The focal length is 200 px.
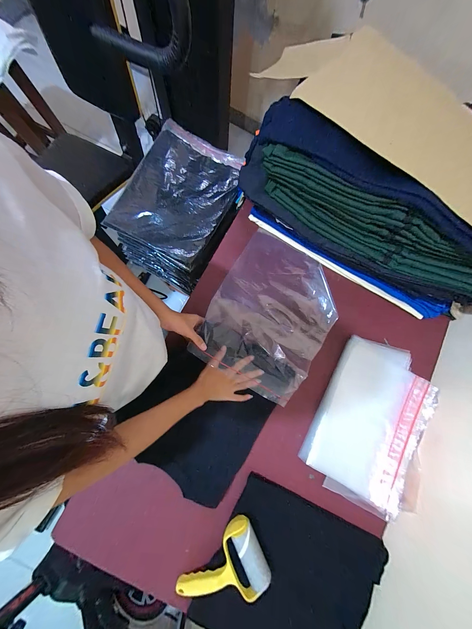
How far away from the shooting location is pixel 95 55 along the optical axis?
0.65m

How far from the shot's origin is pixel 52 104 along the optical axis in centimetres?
113.1

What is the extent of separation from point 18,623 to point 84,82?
1874 millimetres

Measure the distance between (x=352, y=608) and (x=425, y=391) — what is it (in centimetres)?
49.5

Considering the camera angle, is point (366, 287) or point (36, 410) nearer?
point (36, 410)

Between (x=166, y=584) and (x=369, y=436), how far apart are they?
1.712ft

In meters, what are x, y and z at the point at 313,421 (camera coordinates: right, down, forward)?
(0.184, 0.254, 0.481)

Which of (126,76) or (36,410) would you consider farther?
(126,76)

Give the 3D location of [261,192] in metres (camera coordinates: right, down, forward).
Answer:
(0.053, -0.261, 0.433)

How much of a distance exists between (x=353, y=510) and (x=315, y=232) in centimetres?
62.0

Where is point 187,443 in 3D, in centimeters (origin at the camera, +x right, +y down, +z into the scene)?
(-10.6, 28.4, 44.9)

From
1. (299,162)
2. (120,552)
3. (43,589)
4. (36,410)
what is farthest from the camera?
(43,589)

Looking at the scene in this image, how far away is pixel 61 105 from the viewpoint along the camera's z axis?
3.724ft

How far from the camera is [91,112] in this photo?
1.17 meters

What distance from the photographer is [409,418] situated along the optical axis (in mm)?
479

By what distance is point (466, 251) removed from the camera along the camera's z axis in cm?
35.6

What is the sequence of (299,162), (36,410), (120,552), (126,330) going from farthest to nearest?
(120,552) → (299,162) → (126,330) → (36,410)

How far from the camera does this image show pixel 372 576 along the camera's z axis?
42.6cm

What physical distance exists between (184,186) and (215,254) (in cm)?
25.2

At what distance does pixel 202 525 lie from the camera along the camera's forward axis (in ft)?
1.48

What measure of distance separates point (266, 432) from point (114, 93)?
1.22 metres

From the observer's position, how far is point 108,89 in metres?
0.72

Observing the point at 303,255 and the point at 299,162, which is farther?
the point at 303,255
